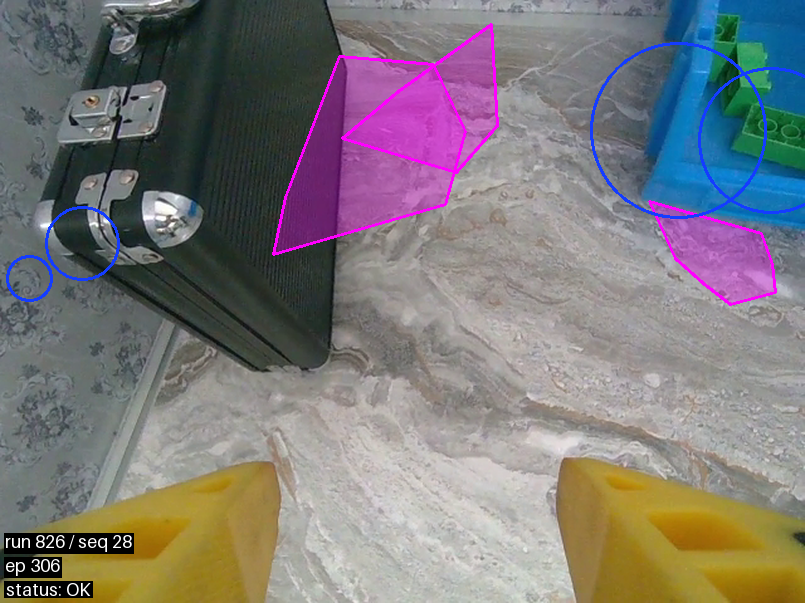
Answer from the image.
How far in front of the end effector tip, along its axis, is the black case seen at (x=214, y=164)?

Estimated 137 mm.

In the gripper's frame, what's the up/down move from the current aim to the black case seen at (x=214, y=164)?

Shift 36 mm up to line up.

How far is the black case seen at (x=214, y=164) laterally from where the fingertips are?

83 mm to the left.

